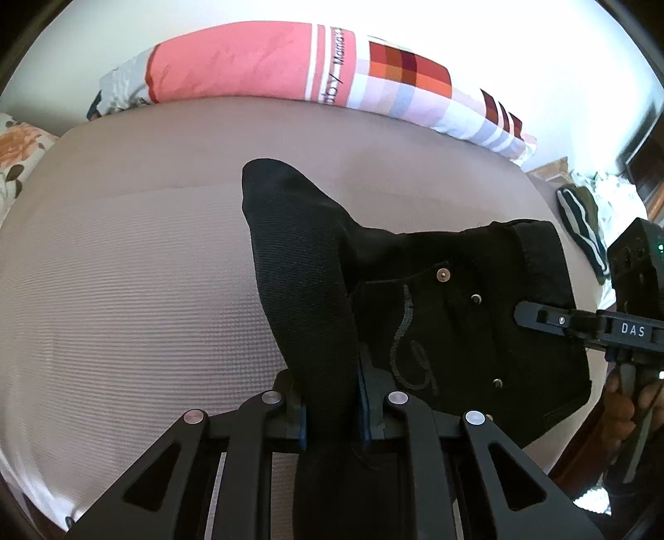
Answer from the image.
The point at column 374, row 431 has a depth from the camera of 7 centimeters.
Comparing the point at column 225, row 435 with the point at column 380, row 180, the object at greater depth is the point at column 380, row 180.
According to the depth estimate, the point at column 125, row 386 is 13 centimeters from the camera.
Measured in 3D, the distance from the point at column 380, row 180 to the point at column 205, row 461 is 32 centimeters.
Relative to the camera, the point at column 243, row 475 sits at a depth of 4 centimeters.
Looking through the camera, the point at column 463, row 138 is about 46 centimeters away.
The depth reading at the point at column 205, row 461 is 5 centimeters.
